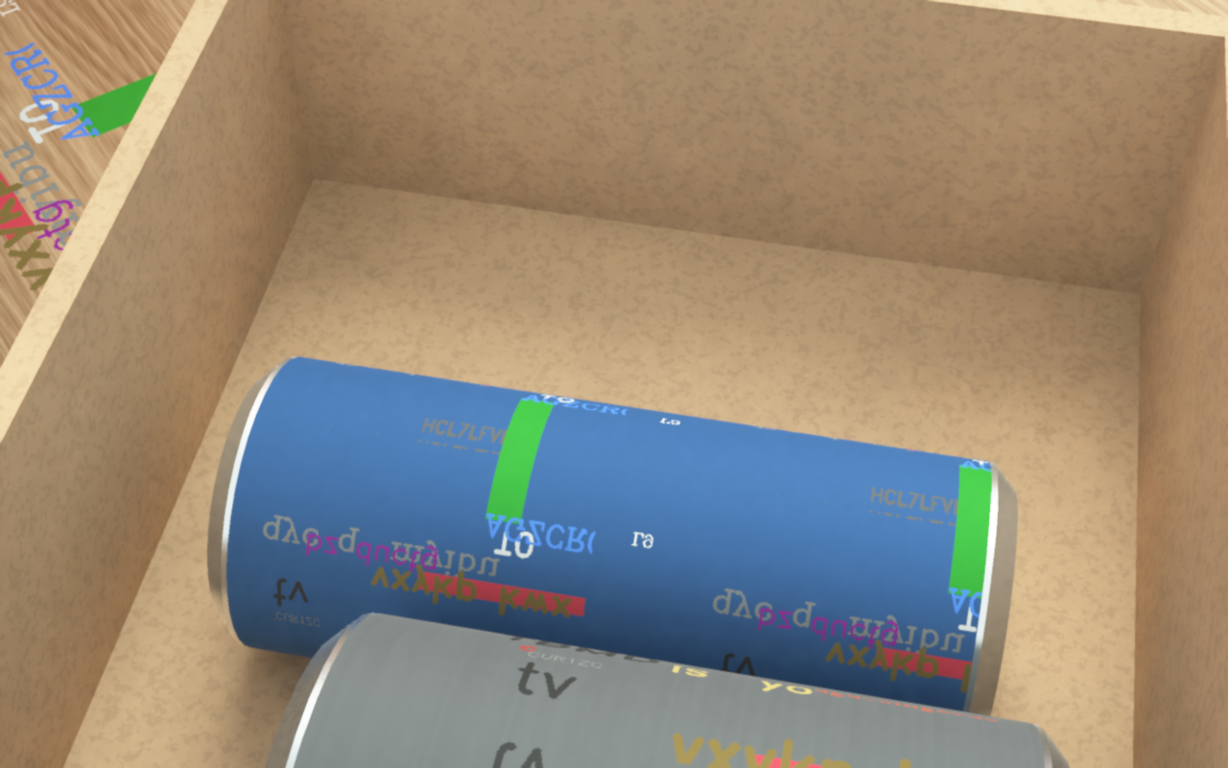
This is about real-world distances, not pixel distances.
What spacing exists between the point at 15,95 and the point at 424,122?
4.46 inches

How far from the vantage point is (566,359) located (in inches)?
15.38

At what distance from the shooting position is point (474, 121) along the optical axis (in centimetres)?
40.2

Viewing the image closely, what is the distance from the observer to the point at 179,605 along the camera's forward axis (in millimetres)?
351

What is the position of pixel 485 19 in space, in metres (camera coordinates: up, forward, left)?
(0.075, 0.379, 0.026)

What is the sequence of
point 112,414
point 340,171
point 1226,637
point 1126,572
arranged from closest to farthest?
point 1226,637, point 112,414, point 1126,572, point 340,171

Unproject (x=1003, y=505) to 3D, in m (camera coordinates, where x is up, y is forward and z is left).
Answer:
(-0.020, 0.303, -0.064)

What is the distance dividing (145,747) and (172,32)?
204 millimetres

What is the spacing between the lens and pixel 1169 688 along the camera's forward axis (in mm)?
308

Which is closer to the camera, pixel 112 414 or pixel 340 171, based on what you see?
pixel 112 414

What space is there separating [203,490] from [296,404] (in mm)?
63

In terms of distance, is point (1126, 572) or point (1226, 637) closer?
point (1226, 637)

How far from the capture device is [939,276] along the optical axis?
1.332ft

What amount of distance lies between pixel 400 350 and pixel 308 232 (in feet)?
0.138

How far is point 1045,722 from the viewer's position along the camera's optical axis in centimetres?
33.6

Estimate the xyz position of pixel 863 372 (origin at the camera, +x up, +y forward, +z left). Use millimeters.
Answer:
(3, 389, -53)

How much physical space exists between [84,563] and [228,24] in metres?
0.107

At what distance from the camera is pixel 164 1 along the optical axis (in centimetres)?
47.1

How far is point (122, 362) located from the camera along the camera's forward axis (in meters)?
0.329

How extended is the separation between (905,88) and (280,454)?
0.489 ft

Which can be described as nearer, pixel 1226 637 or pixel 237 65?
pixel 1226 637

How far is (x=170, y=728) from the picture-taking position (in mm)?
334

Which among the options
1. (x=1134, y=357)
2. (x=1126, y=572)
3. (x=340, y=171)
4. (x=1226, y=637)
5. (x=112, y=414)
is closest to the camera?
(x=1226, y=637)
